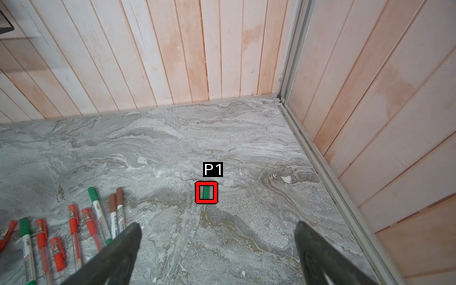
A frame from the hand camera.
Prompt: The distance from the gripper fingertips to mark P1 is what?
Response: Measured at the fingertips, my distance to mark P1 is 25.1 cm.

